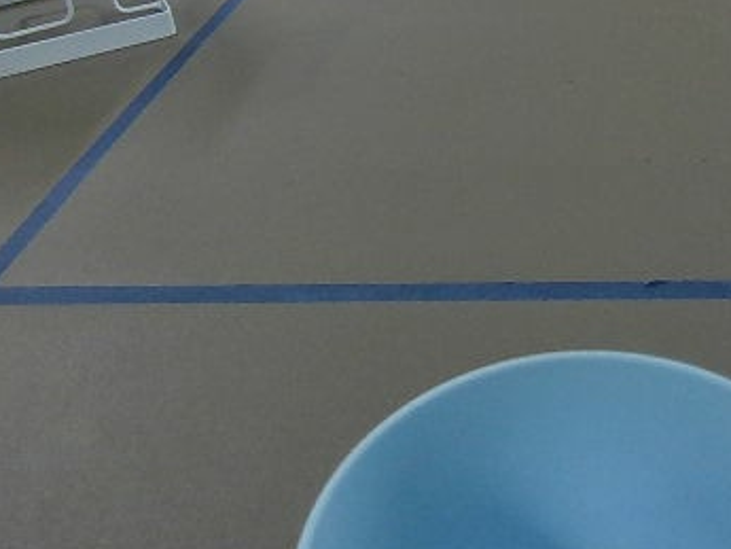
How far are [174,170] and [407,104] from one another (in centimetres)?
10.5

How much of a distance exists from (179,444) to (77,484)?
28 millimetres

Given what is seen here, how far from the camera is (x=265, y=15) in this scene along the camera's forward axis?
0.562m

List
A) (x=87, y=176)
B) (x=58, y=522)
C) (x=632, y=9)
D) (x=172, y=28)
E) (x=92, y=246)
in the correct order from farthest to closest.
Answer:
1. (x=172, y=28)
2. (x=632, y=9)
3. (x=87, y=176)
4. (x=92, y=246)
5. (x=58, y=522)

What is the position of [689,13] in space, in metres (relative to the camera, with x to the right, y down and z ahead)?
(0.164, -0.133, 0.482)

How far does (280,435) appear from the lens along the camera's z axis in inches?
11.08

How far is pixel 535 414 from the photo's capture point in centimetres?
16.5

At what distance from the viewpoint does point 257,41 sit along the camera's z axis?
533mm

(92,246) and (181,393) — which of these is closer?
(181,393)

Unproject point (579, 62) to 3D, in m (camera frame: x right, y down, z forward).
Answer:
(0.100, -0.100, 0.452)

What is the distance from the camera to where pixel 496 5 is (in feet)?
1.737

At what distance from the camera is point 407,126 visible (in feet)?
1.393

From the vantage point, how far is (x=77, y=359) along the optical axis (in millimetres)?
326

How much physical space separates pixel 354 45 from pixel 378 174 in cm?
14.0

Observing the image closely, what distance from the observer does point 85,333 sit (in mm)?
336

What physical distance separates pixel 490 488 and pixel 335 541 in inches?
1.37

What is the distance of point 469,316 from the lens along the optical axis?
0.309 meters

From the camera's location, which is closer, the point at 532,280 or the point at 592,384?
the point at 592,384

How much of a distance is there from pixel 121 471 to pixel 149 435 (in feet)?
0.045

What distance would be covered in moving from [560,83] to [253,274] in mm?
176

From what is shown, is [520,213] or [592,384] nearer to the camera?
[592,384]

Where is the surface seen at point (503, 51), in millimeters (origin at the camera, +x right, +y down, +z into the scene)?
(67, -109, 474)

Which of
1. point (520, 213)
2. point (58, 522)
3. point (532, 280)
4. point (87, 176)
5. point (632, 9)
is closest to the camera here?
point (58, 522)
